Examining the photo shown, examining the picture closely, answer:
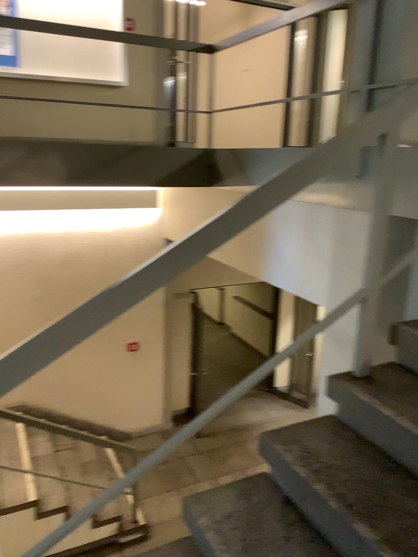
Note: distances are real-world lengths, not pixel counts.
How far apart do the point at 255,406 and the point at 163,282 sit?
2.27 feet

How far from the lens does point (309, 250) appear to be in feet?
11.4

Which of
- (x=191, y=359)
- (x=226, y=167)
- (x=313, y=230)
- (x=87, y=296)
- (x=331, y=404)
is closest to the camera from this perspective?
(x=191, y=359)

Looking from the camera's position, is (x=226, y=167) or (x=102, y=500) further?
(x=226, y=167)

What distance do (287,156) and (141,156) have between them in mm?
1496

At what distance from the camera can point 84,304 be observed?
119 centimetres

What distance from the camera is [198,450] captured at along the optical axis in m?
1.70

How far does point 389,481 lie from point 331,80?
2.24 meters

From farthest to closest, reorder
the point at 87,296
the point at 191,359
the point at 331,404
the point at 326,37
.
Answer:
the point at 326,37, the point at 331,404, the point at 87,296, the point at 191,359

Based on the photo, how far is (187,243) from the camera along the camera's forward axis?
1269mm

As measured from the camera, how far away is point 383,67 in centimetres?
253

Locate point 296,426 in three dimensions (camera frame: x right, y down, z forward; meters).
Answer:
(0.31, 0.55, 1.65)

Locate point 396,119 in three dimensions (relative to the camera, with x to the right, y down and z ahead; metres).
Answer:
(0.58, -0.47, 1.42)

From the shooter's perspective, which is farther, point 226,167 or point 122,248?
point 226,167

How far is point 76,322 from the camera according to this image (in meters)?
1.18

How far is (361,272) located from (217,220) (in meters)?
1.95

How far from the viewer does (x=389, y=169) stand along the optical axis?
2.54 meters

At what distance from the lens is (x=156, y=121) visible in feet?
13.8

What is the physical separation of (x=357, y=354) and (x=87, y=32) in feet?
10.4

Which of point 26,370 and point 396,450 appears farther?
point 396,450

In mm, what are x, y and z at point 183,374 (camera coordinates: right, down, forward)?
(-62, 249, 1128)

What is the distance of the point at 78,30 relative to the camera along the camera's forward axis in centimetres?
367

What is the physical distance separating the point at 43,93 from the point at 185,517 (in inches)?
132
